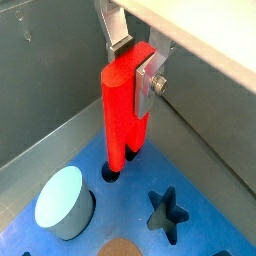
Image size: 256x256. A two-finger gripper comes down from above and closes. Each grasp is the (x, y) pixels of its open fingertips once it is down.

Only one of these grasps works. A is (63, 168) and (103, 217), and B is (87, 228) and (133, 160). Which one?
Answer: A

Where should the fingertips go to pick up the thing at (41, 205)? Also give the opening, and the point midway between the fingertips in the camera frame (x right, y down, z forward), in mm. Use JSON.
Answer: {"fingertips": [[50, 172], [93, 254]], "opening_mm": 78, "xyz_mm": [-54, 59, 150]}

